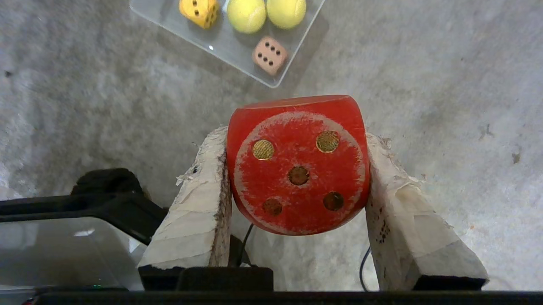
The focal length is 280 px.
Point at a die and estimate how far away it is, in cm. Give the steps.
Position in the image: (270, 54)
Endpoints: (257, 45), (283, 65)
Size in pixels = sqrt((283 - 257)**2 + (65 - 45)**2) = 33 px
Actual size ~ 5.4 cm
Depth = focal length * actual size / size in pixels = 280 * 5.4 / 33 = 45.8 cm
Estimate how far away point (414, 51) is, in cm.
48.5
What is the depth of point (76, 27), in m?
0.501
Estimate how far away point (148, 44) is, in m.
0.503
